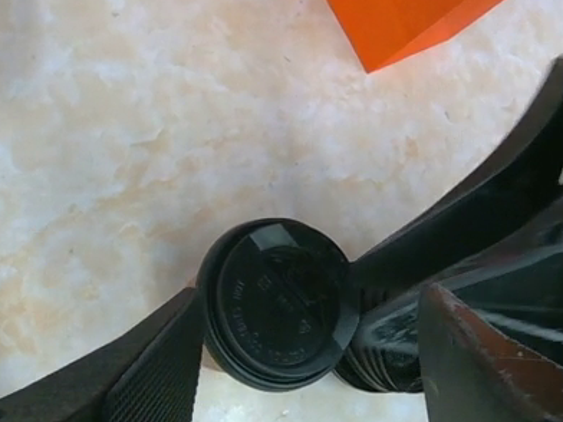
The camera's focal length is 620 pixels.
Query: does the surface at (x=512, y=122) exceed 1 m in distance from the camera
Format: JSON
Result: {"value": false}
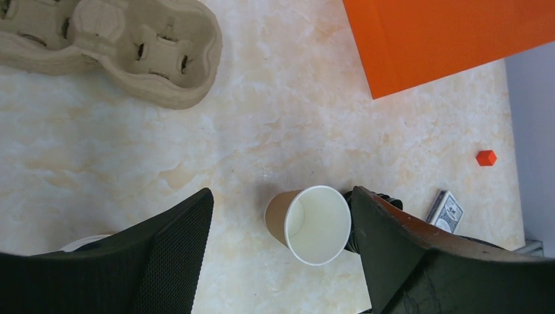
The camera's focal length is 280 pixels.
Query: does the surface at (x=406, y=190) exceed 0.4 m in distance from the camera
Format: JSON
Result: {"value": true}
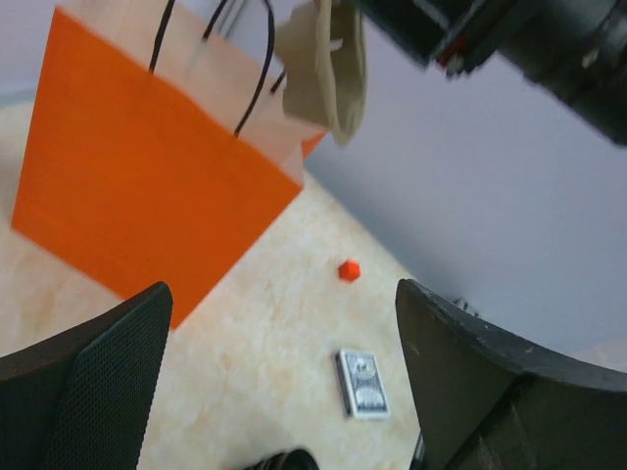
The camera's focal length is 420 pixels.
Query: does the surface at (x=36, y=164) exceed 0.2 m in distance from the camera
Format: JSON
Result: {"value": true}
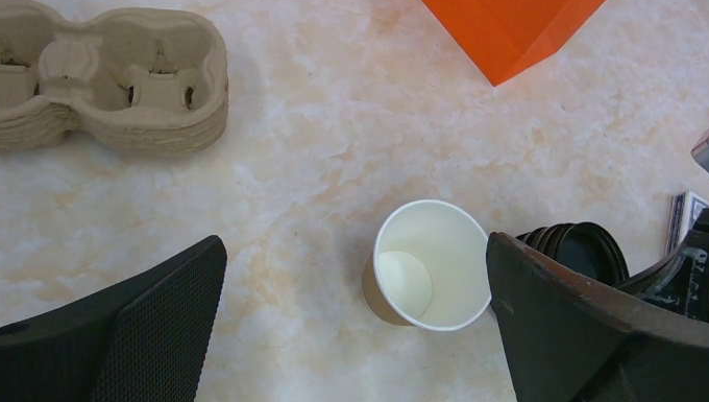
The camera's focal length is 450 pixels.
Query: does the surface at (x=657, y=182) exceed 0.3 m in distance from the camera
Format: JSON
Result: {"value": true}
